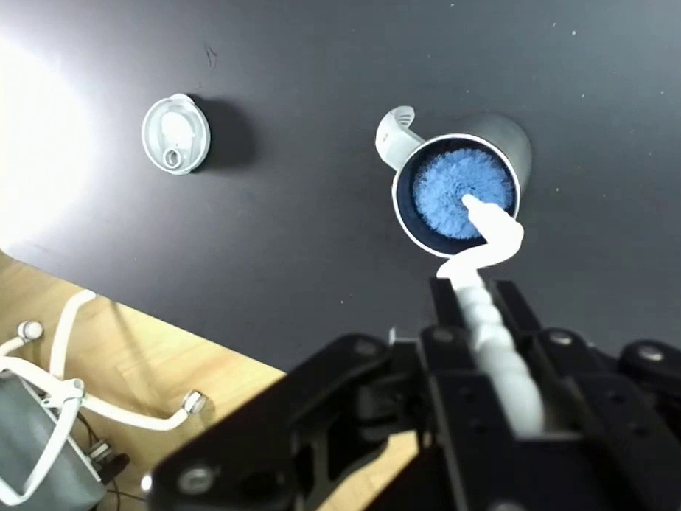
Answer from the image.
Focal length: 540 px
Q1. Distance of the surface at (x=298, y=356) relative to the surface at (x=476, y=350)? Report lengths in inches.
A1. Approx. 23.5 in.

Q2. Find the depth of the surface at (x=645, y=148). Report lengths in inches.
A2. Approx. 20.3 in.

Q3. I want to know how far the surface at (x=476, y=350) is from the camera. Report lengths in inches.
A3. Approx. 5.2 in.

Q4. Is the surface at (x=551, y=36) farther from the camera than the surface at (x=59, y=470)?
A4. No.

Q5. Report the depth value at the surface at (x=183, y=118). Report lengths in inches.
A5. Approx. 25.9 in.

